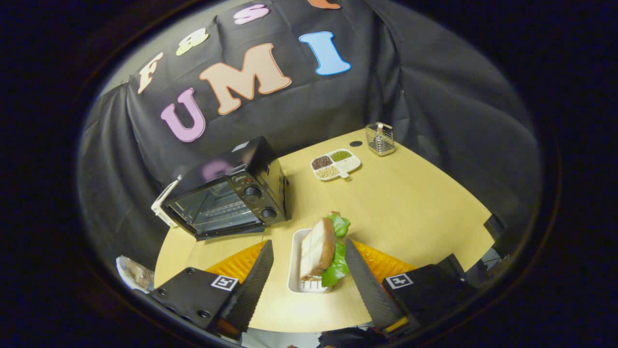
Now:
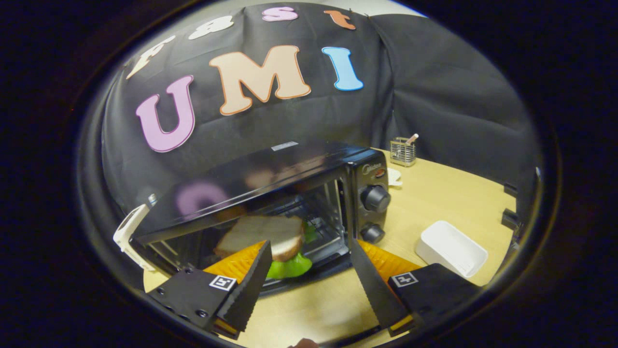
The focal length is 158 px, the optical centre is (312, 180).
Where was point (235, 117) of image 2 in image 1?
[232, 113]
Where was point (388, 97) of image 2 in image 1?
[394, 74]
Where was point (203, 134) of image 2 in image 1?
[213, 127]
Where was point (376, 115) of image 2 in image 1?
[372, 94]
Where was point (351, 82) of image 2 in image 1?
[335, 66]
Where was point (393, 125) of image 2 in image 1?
[401, 103]
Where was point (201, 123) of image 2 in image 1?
[210, 120]
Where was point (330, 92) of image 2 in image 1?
[312, 79]
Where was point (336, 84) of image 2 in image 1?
[317, 70]
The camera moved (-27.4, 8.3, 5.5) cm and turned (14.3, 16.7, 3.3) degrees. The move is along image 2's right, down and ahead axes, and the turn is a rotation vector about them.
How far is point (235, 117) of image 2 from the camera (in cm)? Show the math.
Same point in image 1: (232, 113)
Lens distortion: too large to triangulate
Estimated depth ≈ 47.5 cm
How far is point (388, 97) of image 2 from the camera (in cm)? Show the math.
Same point in image 1: (394, 74)
Lens distortion: too large to triangulate
Estimated depth ≈ 75.9 cm
